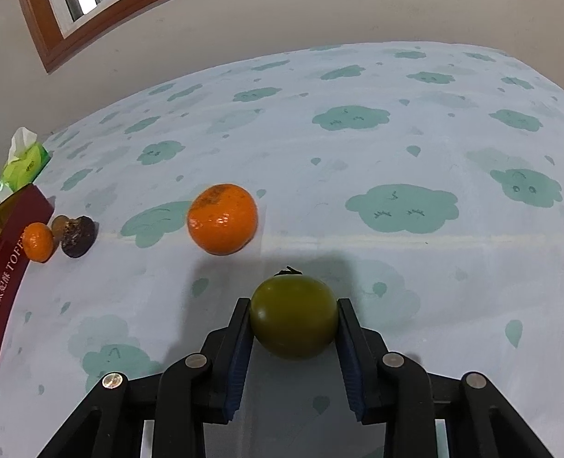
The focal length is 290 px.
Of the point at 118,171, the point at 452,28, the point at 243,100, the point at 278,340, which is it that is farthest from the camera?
the point at 452,28

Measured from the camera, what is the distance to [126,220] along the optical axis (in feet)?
0.724

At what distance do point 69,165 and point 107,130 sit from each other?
0.097 meters

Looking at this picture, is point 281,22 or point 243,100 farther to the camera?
point 281,22

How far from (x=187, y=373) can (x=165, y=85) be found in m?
0.607

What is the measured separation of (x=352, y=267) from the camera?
145mm

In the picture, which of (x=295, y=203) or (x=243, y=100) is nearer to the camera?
(x=295, y=203)

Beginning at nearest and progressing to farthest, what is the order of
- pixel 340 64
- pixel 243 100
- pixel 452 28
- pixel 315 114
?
pixel 315 114
pixel 243 100
pixel 340 64
pixel 452 28

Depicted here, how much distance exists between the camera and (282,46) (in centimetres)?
63.1

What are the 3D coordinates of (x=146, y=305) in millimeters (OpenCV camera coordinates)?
(-84, 46, 157)

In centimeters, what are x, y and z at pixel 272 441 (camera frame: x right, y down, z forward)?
(-0.5, 8.9, 9.5)

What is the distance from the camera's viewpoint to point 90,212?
249 millimetres

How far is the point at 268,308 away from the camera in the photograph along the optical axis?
0.334 ft

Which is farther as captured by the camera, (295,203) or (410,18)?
(410,18)

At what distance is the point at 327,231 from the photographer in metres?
0.164

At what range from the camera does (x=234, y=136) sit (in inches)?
10.60

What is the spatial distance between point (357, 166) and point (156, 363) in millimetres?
182

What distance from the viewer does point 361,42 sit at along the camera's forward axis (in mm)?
589

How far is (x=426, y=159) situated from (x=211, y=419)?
206 millimetres

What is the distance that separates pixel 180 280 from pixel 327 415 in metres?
0.114

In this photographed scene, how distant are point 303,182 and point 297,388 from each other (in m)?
0.135

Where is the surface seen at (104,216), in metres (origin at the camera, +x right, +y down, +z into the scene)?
(-0.169, -0.012, 0.234)

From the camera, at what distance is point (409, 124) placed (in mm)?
223
